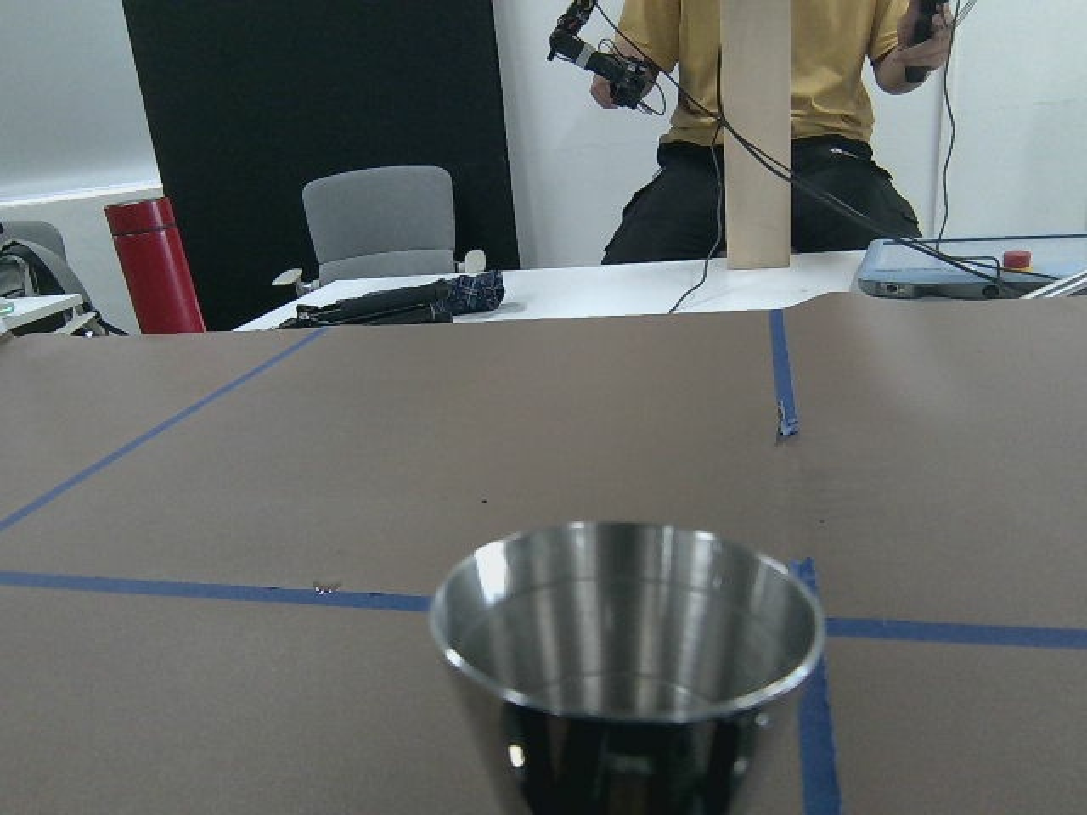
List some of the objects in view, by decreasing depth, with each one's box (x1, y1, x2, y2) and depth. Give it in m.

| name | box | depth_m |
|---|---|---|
| gray office chair | [302, 166, 457, 285] | 2.328 |
| black folded umbrella | [279, 272, 504, 328] | 1.050 |
| red bottle | [105, 197, 206, 334] | 0.817 |

